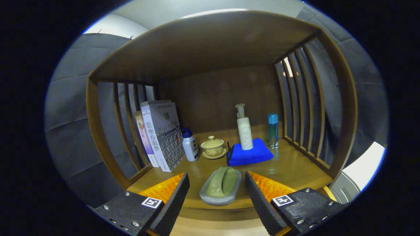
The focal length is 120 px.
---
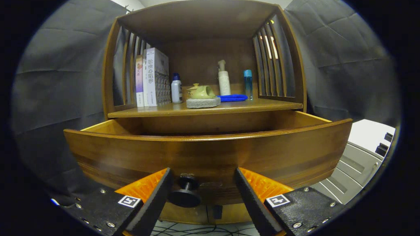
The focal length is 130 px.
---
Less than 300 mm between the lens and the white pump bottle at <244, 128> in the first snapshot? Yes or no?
no
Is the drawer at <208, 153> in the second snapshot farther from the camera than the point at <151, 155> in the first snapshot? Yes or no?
no
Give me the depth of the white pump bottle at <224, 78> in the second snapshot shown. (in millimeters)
533
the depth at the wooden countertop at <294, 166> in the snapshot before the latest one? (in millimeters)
230
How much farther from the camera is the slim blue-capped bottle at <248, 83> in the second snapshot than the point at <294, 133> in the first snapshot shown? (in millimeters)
195
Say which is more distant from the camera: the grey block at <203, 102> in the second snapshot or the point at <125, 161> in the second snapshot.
grey block at <203, 102> in the second snapshot
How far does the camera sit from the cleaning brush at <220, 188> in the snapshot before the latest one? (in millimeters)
182
